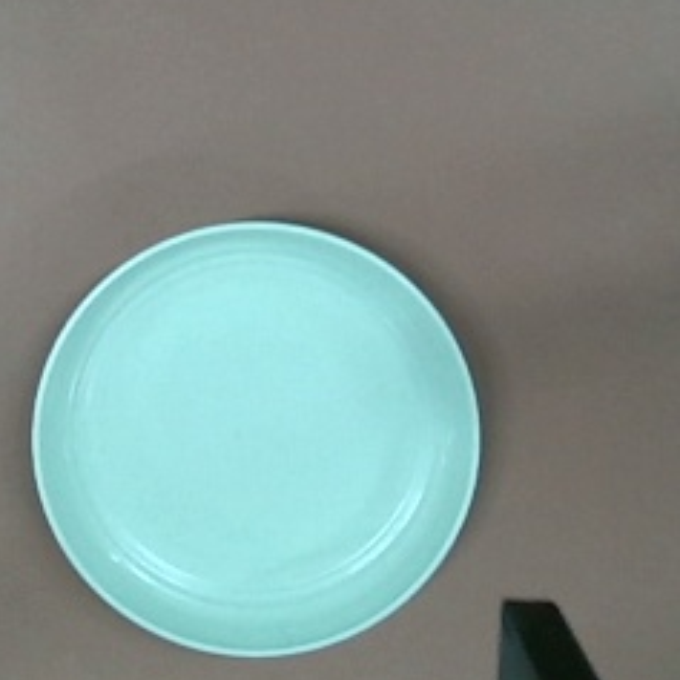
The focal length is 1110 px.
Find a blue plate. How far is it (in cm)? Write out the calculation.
Location: (259, 408)
Edge pixels: (35, 440), (477, 440)
Apparent size = 477 - 35 = 442 px
Actual size ≈ 19.8 cm
Depth = focal length * actual size / apparent size = 1110 * 19.8 / 442 = 49.7 cm
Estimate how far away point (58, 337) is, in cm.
51.2
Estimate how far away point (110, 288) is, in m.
0.489
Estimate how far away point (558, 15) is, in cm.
49.4
